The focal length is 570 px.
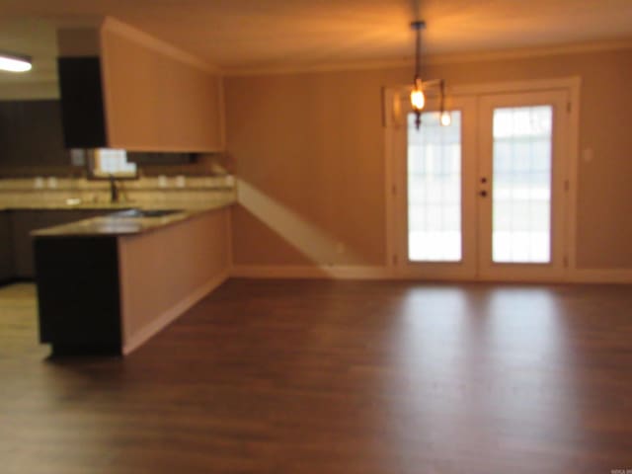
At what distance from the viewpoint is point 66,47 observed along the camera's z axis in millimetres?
4191

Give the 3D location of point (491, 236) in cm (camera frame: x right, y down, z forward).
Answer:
(194, -1, 625)

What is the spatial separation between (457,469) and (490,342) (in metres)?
1.86

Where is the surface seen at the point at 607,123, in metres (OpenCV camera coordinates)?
(3.04, -1.18, 5.89)

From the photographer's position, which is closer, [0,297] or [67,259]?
[67,259]

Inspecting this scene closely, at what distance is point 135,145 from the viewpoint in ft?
15.1

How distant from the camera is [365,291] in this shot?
6020 millimetres

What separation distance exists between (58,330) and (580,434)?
3.50m

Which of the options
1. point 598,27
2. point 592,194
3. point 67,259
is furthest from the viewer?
point 592,194

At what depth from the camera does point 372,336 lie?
14.8 feet

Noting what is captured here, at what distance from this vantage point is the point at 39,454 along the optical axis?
9.18 feet

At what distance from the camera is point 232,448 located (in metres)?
2.81

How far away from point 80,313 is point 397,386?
2.37 m

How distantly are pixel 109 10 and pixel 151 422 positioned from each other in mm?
2768

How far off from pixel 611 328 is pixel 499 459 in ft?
8.04

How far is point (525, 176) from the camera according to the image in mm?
6090

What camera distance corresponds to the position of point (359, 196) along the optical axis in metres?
6.54

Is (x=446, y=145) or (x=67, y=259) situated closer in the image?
(x=67, y=259)

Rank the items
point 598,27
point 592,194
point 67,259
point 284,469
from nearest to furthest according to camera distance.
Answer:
point 284,469 → point 67,259 → point 598,27 → point 592,194

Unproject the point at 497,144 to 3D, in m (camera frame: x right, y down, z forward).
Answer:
(1.95, -1.00, 6.10)

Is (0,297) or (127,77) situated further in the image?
(0,297)

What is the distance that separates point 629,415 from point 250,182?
479cm

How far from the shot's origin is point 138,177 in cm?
682
